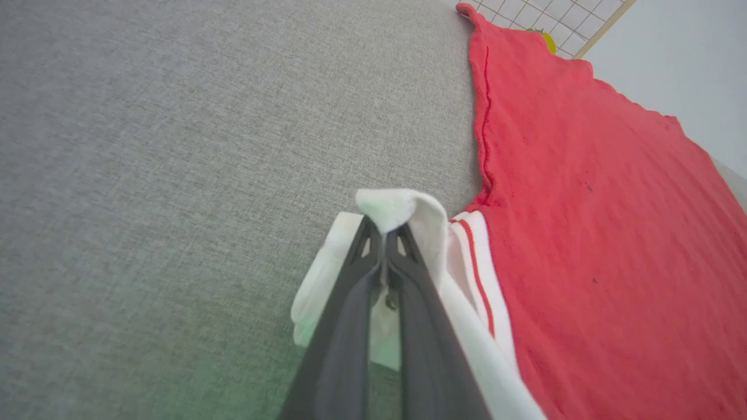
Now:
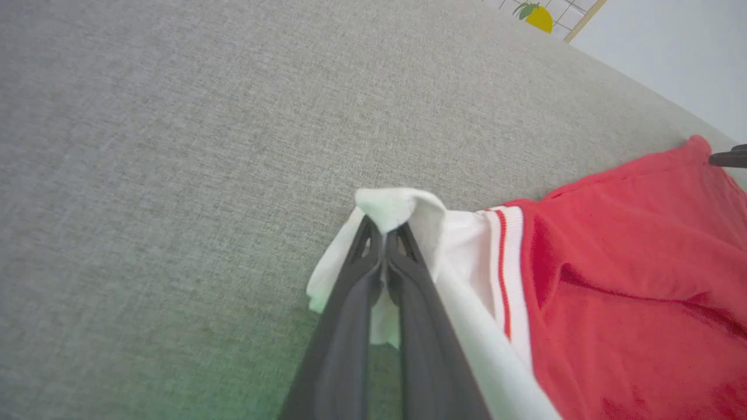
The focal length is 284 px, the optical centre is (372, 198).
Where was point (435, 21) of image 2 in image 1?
[445, 40]
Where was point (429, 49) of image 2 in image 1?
[439, 64]
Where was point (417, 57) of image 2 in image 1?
[428, 70]
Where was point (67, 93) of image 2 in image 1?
[123, 79]
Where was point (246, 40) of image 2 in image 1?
[279, 46]
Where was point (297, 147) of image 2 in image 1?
[321, 140]
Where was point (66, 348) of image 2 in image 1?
[116, 293]
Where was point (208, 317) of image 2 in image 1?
[240, 275]
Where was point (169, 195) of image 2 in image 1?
[211, 172]
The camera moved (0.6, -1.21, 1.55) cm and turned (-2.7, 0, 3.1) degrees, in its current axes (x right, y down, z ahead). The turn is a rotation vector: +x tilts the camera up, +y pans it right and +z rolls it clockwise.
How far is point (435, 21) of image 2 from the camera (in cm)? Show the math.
In image 1: (445, 40)
Lens distortion: small
Corrected for the turn = (445, 40) rotated by (2.7, 0, -3.1) degrees = (438, 18)
Disparity in x = 438 - 435 = 3 px, too small to triangulate
Depth by eye ~ 21.5 cm
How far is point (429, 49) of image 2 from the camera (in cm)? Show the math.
In image 1: (439, 64)
Lens distortion: small
Corrected for the turn = (439, 64) rotated by (2.7, 0, -3.1) degrees = (433, 44)
Disparity in y = 44 - 49 = -5 px, too small to triangulate
Depth by eye ~ 19.1 cm
